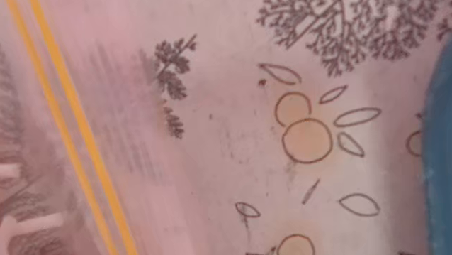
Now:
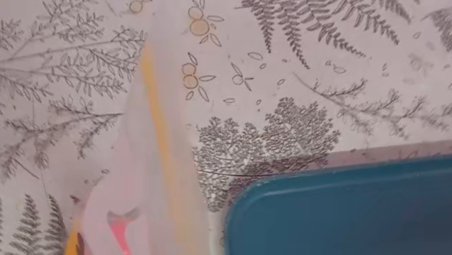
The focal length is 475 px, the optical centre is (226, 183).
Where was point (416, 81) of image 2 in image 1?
out of view
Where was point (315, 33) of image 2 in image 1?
out of view
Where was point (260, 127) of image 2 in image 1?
out of view
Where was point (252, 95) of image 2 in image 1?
out of view
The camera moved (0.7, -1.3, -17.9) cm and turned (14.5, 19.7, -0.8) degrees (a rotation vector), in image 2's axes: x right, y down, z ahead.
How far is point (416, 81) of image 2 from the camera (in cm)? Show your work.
Match in image 1: out of view, so can't triangulate
Depth ≈ 32.8 cm
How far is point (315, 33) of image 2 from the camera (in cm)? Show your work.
Match in image 1: out of view, so can't triangulate
Depth ≈ 32.3 cm
